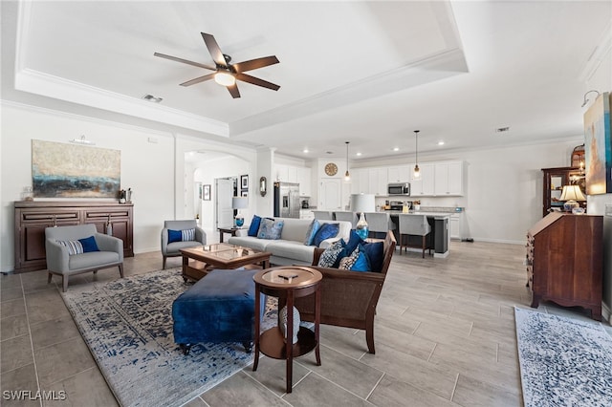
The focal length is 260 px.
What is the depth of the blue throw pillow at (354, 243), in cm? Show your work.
Edge pixels: (344, 255), (362, 237)
Physical size ≈ 22.9 cm
Size in pixels = √((362 - 344)² + (255 - 237)²) = 25 px
Distance = focal length × physical size / size in pixels = 260 × 22.9 / 25 = 238.2 cm
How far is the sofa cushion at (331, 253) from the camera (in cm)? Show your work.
Edge pixels: (340, 238), (328, 267)
Physical size ≈ 29.4 cm
Size in pixels = √((340 - 328)² + (267 - 238)²) = 31 px
Distance = focal length × physical size / size in pixels = 260 × 29.4 / 31 = 246.6 cm
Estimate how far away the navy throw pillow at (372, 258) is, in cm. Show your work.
Edge pixels: (373, 242), (373, 272)
Physical size ≈ 25.9 cm
Size in pixels = 272 - 242 = 30 px
Distance = focal length × physical size / size in pixels = 260 × 25.9 / 30 = 224.5 cm
